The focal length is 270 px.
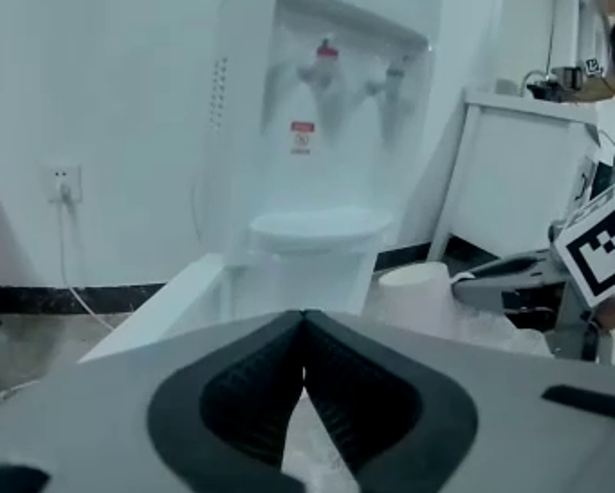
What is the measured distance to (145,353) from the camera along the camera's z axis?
3.20 inches

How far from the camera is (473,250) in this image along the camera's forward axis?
135.8 cm

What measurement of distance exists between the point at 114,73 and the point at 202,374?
2.088 feet

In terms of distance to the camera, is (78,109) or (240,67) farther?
(78,109)

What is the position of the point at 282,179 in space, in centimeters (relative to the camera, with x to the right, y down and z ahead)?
(-3.3, -8.7, 34.8)

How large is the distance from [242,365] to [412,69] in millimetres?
428

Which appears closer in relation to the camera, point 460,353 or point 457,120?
point 460,353

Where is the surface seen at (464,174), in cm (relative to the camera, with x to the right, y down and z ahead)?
(67.0, -28.0, 103.6)

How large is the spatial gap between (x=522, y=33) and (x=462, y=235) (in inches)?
58.78

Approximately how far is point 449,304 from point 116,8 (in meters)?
0.78

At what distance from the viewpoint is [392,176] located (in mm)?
420

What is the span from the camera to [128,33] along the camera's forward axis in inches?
15.12

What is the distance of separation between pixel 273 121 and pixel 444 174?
1.00 m

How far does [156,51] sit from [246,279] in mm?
505

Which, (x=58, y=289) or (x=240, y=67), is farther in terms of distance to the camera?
(x=58, y=289)

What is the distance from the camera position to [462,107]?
0.94 meters

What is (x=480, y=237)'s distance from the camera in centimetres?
105.1

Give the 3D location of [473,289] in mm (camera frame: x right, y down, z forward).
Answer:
(180, 54, 280)

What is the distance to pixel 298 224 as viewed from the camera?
35.8 cm

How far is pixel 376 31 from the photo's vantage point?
0.28 metres

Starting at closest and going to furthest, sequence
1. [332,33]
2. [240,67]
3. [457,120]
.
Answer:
[240,67] < [332,33] < [457,120]

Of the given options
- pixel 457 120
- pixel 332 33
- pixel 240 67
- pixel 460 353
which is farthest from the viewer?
pixel 457 120

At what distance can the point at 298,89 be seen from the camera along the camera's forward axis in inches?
11.71
